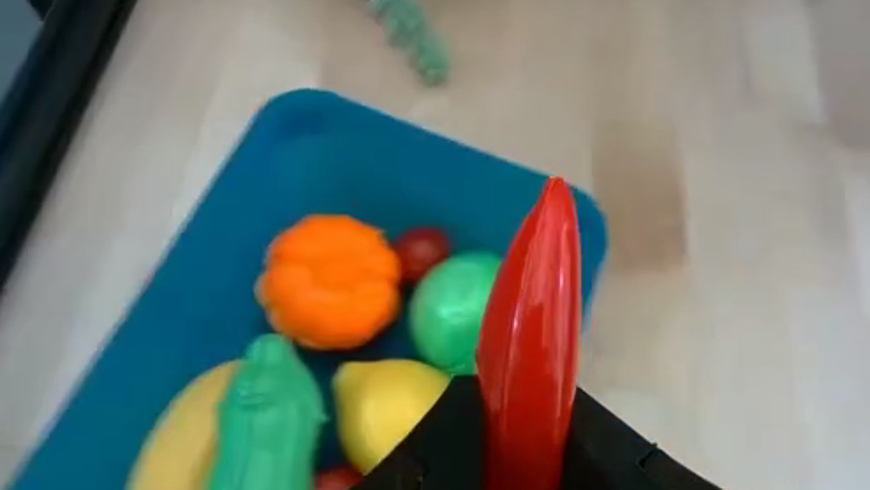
Input: Looking at the front of a transparency of this image, is the long red pepper at [525, 367] on the right or left of the banana?
Output: Right
Input: Scanning the picture left to right like English text, which would you reach first, the banana or the orange pumpkin?
Output: The banana
Input: If the green ridged pod stays put and the long red pepper at [525, 367] is nudged so they touch, which way is the long red pepper at [525, 367] nudged, left or right, as the camera sees it?
Output: Left
Input: Starting at the camera, which would the arm touch after the longer straight move, the banana or the long red pepper at [525, 367]?
Output: The banana
Input: If you slide a card upward over the picture from the bottom, which of the orange pumpkin or the yellow lemon disappears later?
Output: The orange pumpkin
Input: Suppose both were swapped for identical balls at the same spots. Which ball would appear tinier, the yellow lemon or the long red pepper at [525, 367]?
Output: The yellow lemon
